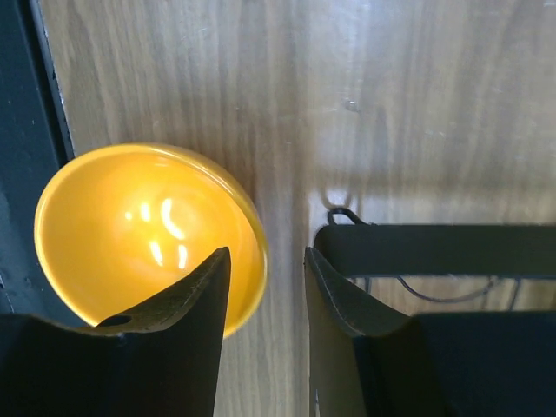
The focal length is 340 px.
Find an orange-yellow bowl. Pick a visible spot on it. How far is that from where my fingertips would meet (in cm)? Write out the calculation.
Where the fingertips would meet: pixel (266, 255), depth ≈ 14.9 cm
Orange-yellow bowl: pixel (130, 216), depth ≈ 19.3 cm
Ahead = object depth − fingertip depth = 19.3 − 14.9 = 4.4 cm
Right of the fingertips ≈ -7.9 cm
Down from the fingertips ≈ -1.6 cm
Straight-line distance = √(ahead² + right² + down²) = √(4.4² + (-7.9)² + (-1.6)²) = 9.2 cm
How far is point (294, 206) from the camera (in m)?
0.210
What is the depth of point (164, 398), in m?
0.067
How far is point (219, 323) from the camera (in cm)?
11.5
